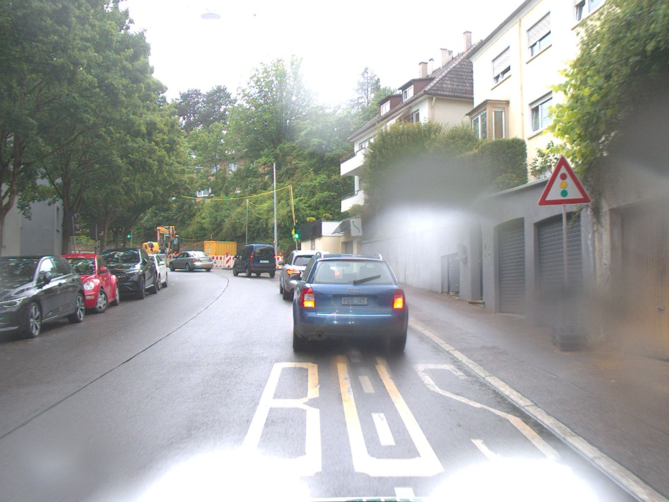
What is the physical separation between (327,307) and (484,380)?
8.34ft

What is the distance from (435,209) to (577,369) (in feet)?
60.1

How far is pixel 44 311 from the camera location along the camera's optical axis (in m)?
13.0

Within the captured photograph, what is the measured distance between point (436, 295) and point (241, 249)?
149 feet

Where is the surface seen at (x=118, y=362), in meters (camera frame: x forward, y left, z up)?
(9.07, 2.85, -1.40)

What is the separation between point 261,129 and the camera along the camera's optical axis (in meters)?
67.7

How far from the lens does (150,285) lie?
23.8 metres

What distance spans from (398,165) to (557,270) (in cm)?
1791

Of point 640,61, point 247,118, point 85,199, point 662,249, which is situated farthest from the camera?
point 247,118

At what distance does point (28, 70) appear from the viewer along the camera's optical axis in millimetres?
13499

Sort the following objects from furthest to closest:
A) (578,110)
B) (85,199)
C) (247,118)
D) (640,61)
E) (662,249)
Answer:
(247,118) → (85,199) → (578,110) → (662,249) → (640,61)

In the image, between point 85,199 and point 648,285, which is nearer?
point 648,285

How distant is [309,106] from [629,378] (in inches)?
2709

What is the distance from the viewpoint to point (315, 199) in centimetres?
5785

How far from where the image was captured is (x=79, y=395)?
23.2ft

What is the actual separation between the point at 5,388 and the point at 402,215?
83.3 ft

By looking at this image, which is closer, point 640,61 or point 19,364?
point 640,61

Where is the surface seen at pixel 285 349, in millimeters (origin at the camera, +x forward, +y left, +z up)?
(10421, 744, -1447)

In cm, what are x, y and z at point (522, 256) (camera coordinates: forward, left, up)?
(1499, -422, -12)

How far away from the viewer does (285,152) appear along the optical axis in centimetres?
6746

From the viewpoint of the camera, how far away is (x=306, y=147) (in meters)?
66.3

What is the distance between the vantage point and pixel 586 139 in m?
10.6

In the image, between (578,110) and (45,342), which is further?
(45,342)
